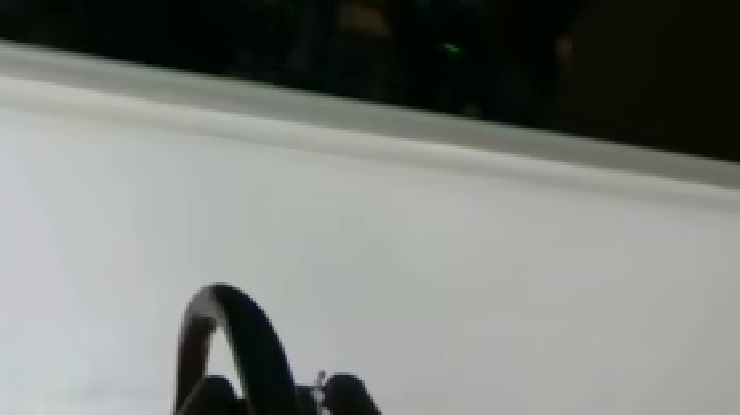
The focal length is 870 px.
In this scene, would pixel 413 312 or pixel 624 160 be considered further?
pixel 624 160

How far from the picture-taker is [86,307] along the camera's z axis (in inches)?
23.30

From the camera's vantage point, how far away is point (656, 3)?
0.815 m

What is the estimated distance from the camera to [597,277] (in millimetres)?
761

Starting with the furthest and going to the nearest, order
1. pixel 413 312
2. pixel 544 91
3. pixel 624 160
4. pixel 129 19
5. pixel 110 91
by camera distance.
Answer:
pixel 544 91
pixel 624 160
pixel 413 312
pixel 129 19
pixel 110 91

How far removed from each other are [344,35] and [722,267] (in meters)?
0.400

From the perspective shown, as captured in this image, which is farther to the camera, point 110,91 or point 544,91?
point 544,91

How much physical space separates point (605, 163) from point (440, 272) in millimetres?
169

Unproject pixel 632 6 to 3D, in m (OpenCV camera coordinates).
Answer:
(0.239, -0.186, 0.807)

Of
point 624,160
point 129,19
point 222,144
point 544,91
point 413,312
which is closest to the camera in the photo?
point 222,144

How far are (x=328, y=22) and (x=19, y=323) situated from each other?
331 millimetres

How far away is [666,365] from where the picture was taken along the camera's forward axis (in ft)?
2.774

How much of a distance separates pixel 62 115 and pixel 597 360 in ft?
1.700

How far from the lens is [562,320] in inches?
30.25

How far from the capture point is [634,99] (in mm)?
848

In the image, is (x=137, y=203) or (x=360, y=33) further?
(x=360, y=33)

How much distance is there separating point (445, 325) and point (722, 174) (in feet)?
0.981

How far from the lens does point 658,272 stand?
787mm

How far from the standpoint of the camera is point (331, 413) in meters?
0.085

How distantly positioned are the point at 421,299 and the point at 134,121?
0.275m

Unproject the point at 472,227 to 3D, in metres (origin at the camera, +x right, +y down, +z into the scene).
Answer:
(0.077, 0.014, 0.685)

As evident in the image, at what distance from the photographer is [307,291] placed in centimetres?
65.2

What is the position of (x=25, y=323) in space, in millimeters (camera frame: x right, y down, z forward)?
(-236, 79, 581)
